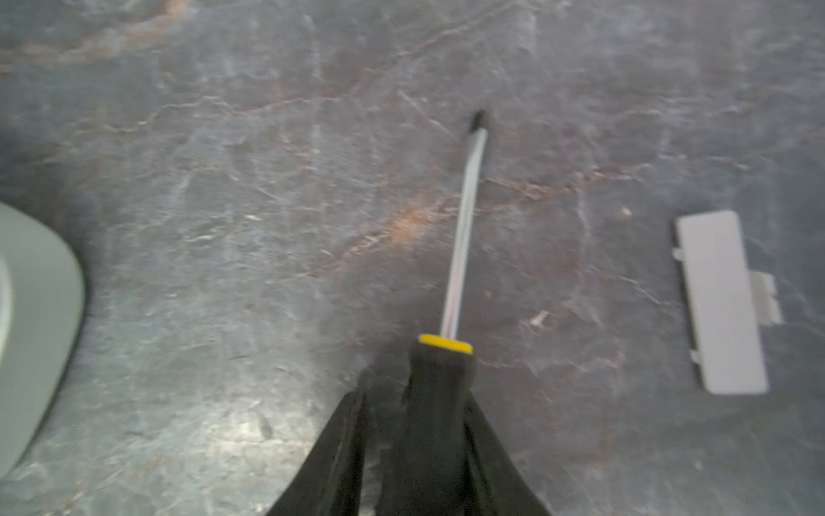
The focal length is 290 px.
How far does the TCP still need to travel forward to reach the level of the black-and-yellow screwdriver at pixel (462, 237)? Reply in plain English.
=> That'd be 30 millimeters.
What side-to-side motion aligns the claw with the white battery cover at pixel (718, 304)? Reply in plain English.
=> My estimate is 107 millimeters to the right.
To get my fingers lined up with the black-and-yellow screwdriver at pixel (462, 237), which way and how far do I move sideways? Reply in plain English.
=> Just about 19 millimeters to the right.
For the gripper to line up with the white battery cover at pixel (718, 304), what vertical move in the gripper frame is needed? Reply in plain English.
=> Target offset 27 millimeters up.
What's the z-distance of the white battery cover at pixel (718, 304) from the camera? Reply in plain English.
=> Looks like 100 millimeters.
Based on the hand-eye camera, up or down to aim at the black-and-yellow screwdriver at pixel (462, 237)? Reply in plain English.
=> It's up.
